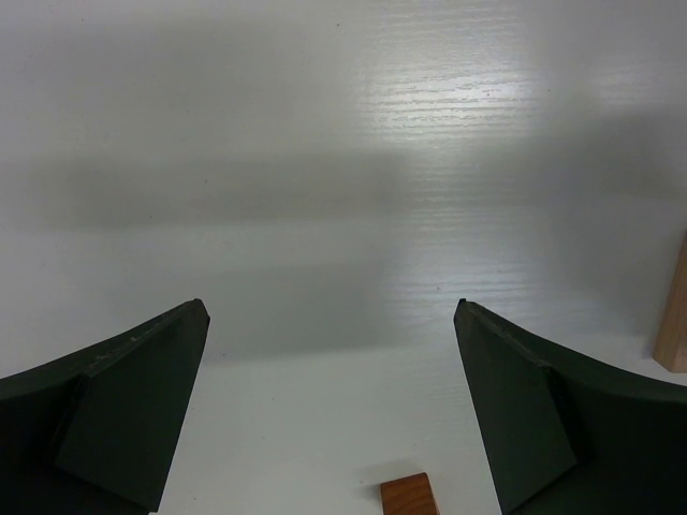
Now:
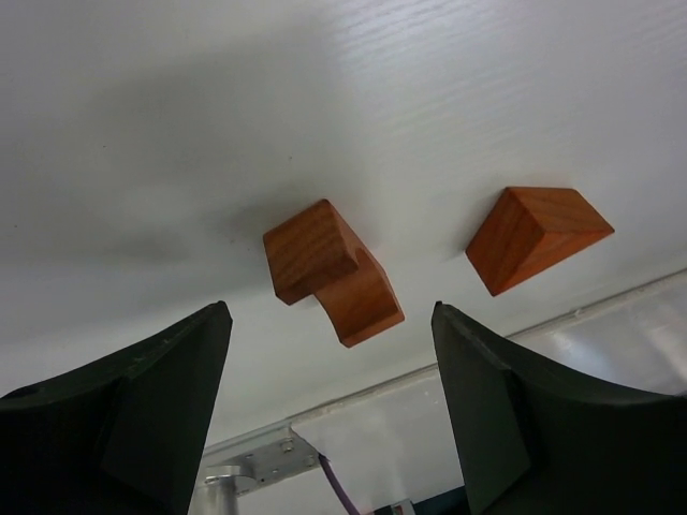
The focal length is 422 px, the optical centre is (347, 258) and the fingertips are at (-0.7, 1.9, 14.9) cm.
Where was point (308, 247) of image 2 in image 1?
[411, 502]
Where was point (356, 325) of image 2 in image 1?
out of view
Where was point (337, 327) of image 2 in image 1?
out of view
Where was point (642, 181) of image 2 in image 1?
out of view
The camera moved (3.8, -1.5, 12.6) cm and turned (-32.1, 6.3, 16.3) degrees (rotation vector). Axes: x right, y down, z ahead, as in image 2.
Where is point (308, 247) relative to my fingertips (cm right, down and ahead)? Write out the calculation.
Match in image 1: (411, 502)
Lens distortion: small
Corrected for the turn = (411, 502) rotated by (32.1, -6.3, -16.3) degrees = (384, 227)
Parallax in x = 384 − 308 = 76 px
Pixels from centre = 384 − 347 = 37 px
Depth = (focal length × move right − pixels from centre × move ahead) / parallax = (422 × 3.8 − 37 × 12.6) / 76 = (1603.6 − 466.2) / 76 = 1137.4 / 76 = 15.0 cm
Right of the camera = (x − centre x) × depth / focal length = (308 − 347) × 15.0 / 422 = -1.4 cm
Down from the camera = (y − centre y) × depth / focal length = (247 − 258) × 15.0 / 422 = -0.4 cm
From the fingertips = (right, down, depth) − fingertips = (-1.4, -0.4, 15.0) − (-0.7, 1.9, 14.9) = (-0.7, -2.3, 0.1) cm
Between the fingers? no
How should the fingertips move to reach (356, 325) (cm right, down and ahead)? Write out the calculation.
Match in image 1: out of view, so can't triangulate
Estimated depth ≈ 18.1 cm
Right of the camera = (x − centre x) × depth / focal length = (356 − 347) × 18.1 / 422 = 0.4 cm
Down from the camera = (y − centre y) × depth / focal length = (325 − 258) × 18.1 / 422 = 2.9 cm
From the fingertips = (right, down, depth) − fingertips = (0.4, 2.9, 18.1) − (-0.7, 1.9, 14.9) = (1.1, 1.0, 3.2) cm
Between the fingers? no
